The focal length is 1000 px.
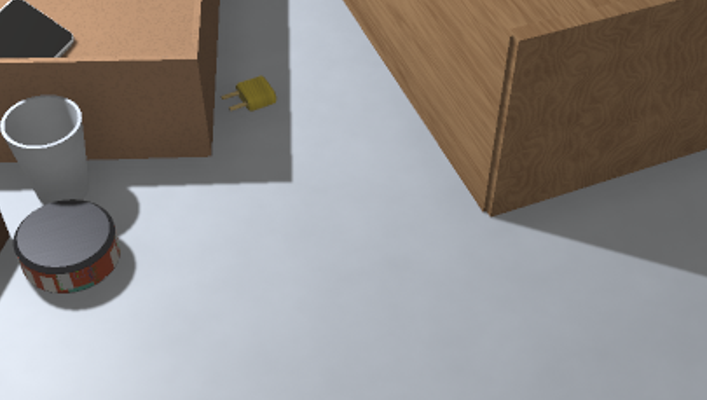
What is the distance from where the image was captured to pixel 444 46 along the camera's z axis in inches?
36.14

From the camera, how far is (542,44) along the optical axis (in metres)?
0.797

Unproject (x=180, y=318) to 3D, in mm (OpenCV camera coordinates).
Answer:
(-147, 102, 854)

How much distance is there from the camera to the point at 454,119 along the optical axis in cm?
94.2

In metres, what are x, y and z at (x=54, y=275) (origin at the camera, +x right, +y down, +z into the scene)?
(-0.249, 0.064, 0.849)

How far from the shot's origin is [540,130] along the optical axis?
2.861 feet

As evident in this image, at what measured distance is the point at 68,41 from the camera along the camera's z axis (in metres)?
1.088

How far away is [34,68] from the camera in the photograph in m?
0.900

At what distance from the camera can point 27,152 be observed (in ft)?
2.877

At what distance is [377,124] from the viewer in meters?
1.020

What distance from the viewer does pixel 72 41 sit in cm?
109.1
